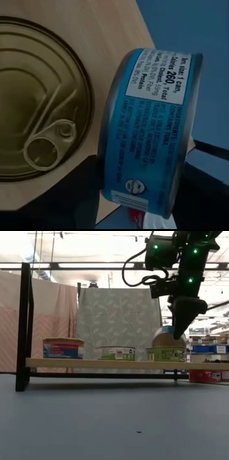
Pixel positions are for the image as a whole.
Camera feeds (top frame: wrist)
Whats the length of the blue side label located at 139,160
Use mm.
67

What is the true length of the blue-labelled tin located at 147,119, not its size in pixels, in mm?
68

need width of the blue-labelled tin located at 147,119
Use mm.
33

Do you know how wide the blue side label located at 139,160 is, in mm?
27

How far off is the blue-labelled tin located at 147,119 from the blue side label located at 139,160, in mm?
16

